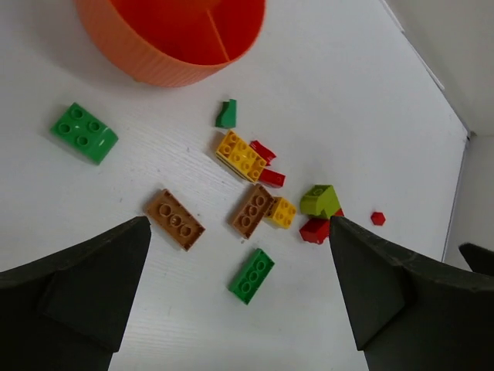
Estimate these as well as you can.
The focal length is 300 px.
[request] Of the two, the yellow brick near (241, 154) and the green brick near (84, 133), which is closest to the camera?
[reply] green brick
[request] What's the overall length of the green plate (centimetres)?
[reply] 6.3
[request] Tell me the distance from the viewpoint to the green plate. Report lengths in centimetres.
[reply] 37.9
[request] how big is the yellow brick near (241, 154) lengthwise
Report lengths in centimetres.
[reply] 6.1
